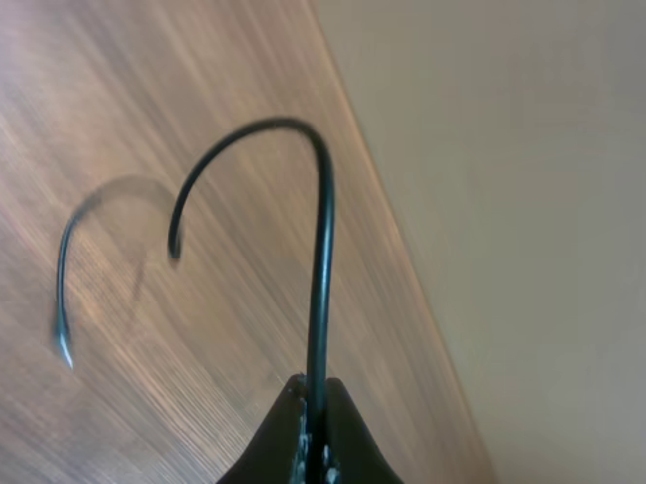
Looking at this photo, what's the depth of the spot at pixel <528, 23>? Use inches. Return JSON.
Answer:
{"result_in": 15.3}
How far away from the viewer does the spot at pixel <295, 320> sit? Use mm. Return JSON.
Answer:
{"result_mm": 447}
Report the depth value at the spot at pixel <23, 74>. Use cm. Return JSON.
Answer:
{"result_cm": 27.1}
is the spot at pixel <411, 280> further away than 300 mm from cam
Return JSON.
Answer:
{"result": true}
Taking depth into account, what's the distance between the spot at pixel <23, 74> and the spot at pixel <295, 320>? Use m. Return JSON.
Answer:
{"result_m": 0.302}
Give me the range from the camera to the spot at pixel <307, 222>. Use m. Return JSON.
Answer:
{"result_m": 0.468}
